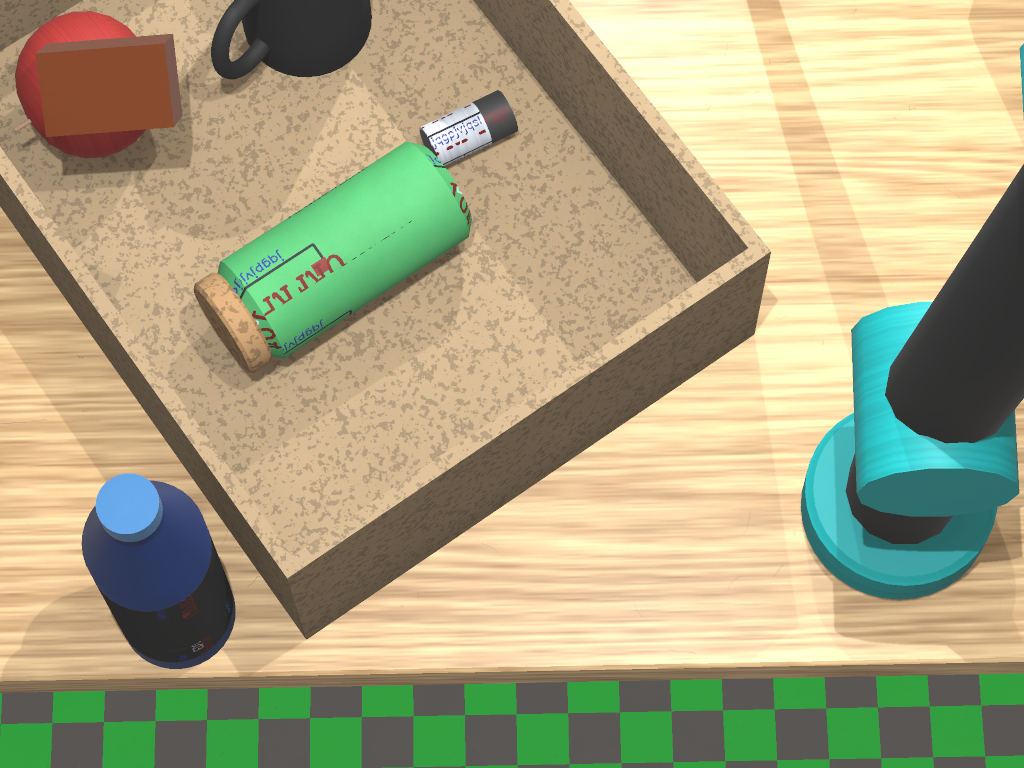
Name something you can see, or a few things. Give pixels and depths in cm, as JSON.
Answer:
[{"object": "mug", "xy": [292, 35], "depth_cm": 155.7}, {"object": "jar", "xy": [334, 256], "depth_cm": 150.2}]

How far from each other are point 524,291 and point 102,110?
0.254m

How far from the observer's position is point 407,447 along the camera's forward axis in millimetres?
1530

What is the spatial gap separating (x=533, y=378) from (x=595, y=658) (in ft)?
0.529

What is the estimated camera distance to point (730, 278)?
1.435 metres

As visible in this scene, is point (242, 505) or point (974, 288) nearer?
point (974, 288)

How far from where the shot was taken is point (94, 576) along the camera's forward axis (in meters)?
1.366

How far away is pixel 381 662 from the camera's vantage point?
149.2cm

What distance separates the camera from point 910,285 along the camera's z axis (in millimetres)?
1562

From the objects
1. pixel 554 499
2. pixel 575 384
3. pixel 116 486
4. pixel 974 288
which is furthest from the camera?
pixel 554 499

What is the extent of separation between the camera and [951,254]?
61.74 inches

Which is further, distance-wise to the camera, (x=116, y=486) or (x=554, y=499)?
(x=554, y=499)

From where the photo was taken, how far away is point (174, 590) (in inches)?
53.69

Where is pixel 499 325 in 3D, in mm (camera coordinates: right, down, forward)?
(-7, -32, 1553)

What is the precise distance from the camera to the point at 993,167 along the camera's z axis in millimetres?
1586

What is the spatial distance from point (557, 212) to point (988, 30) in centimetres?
27.4

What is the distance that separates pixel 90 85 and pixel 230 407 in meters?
0.192

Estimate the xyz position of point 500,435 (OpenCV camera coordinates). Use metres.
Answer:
(-0.006, 0.026, 1.410)
